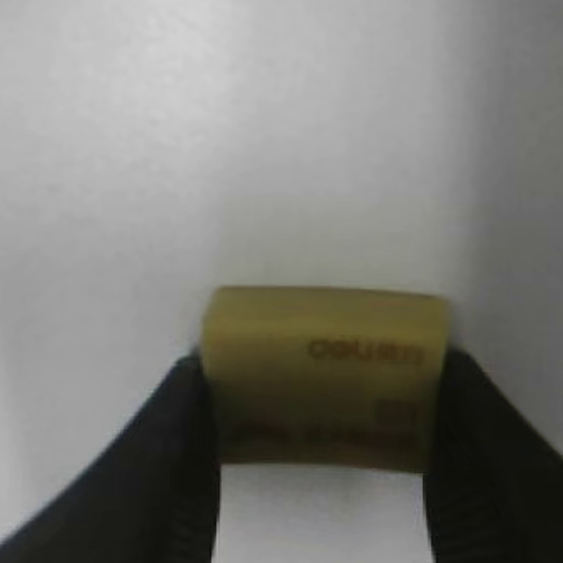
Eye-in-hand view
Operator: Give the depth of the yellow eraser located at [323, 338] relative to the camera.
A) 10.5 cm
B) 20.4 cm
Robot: A
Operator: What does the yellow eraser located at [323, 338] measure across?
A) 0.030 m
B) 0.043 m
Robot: A
